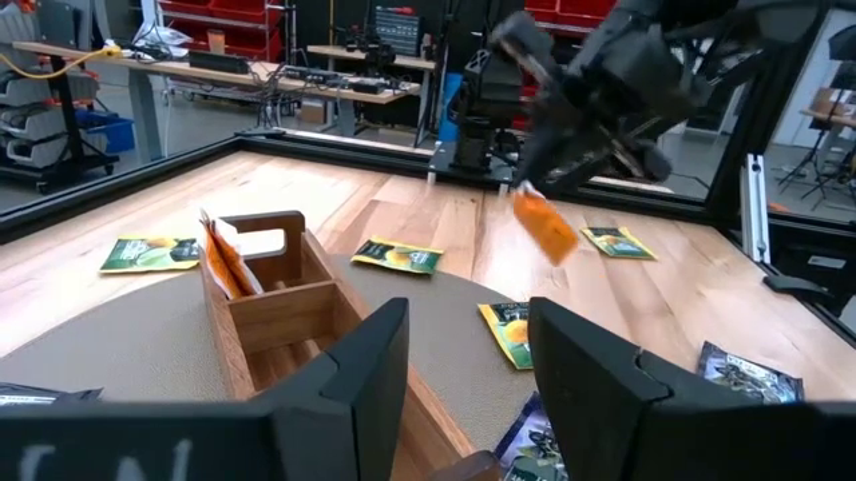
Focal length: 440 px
Is the wooden tray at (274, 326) sitting left or right of the fingertips?
A: right
B: left
Answer: B: left
Lateral shift needed to align the end effector with the packet at (391, 254)?
A: 2.0 inches to the right
B: 2.0 inches to the left
Answer: B: 2.0 inches to the left
How far forward must the end effector still travel before its fingertips come level with the packet at (391, 254)?
A: 6.5 inches
B: 11.3 inches
Answer: B: 11.3 inches
